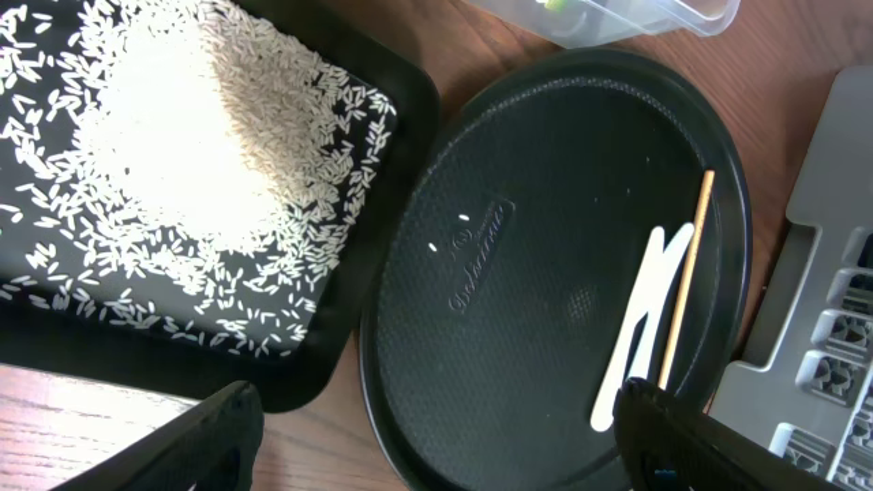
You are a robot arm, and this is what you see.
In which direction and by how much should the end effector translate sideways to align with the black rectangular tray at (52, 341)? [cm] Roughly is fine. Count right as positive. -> -17
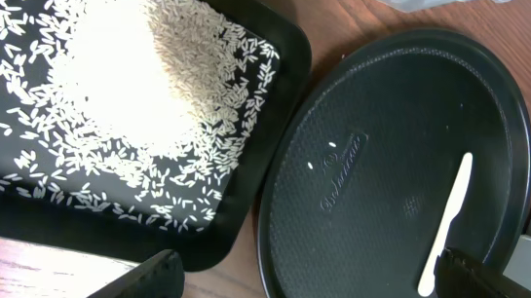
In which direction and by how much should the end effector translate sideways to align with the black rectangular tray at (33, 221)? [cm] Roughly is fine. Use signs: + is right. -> -17
